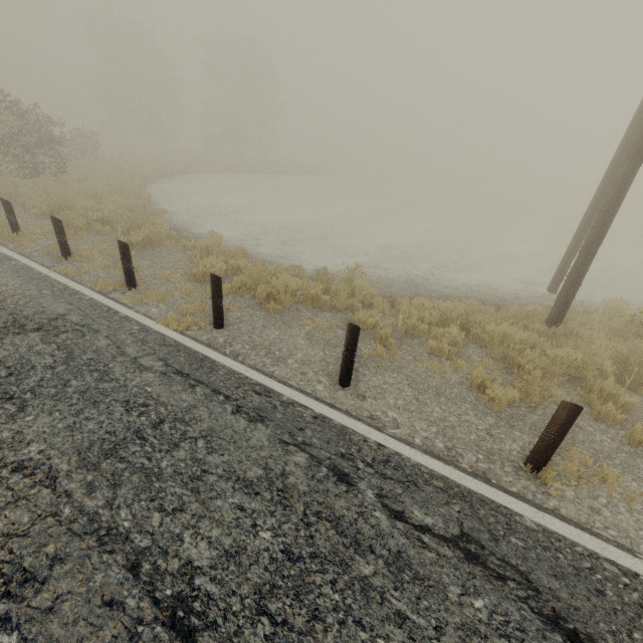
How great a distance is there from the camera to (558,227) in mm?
24141

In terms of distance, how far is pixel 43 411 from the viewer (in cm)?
350

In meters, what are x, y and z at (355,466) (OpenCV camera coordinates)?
(0.35, 1.51, 3.35)

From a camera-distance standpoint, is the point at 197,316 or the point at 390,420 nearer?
the point at 390,420

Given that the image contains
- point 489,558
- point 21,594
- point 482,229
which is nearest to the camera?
point 21,594

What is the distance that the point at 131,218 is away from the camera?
10.1 m

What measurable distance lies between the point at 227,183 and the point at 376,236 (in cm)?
1667

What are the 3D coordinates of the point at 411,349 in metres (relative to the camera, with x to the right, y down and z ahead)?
(1.64, 0.50, 5.86)

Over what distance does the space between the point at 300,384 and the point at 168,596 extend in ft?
8.96

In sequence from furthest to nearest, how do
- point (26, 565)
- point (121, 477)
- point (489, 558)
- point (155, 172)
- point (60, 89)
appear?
1. point (60, 89)
2. point (155, 172)
3. point (121, 477)
4. point (489, 558)
5. point (26, 565)

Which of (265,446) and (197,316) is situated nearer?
(265,446)

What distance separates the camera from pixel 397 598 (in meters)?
2.36

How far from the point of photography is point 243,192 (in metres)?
22.8

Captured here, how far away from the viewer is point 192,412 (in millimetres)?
3742

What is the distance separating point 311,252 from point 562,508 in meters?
9.63

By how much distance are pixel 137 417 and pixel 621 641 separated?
14.9 ft

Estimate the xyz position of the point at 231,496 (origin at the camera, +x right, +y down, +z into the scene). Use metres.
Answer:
(-0.81, 1.58, 2.89)

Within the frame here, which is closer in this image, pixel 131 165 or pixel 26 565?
pixel 26 565

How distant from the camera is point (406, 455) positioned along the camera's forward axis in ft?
11.7

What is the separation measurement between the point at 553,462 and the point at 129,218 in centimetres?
1166

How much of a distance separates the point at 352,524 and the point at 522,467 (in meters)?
2.31
